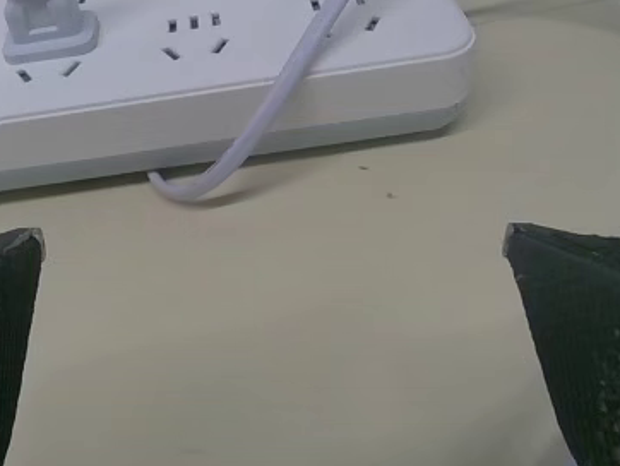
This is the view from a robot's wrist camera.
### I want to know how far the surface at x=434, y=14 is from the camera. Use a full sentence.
The surface at x=434, y=14 is at a depth of 20.3 centimetres.

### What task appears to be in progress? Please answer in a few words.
Possibly handling a plug or cord

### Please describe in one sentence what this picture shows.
The picture shows part of a white power strip with a pale cord draped over its edge on a beige surface, with two dark gripper fingers visible at the left and right edges.

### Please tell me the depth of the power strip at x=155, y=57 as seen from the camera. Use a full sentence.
The range from the camera to the power strip at x=155, y=57 is 19.3 centimetres.

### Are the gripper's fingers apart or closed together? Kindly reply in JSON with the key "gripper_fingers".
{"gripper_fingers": "apart"}

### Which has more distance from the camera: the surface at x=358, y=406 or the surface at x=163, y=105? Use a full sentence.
Checking the surface at x=163, y=105 against the surface at x=358, y=406, the farther from the camera turns out to be the surface at x=163, y=105.

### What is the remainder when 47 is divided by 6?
The remainder is 5.

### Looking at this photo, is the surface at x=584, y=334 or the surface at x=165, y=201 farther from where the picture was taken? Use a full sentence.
As for the surface at x=584, y=334 and the surface at x=165, y=201, the farther away is the surface at x=165, y=201.

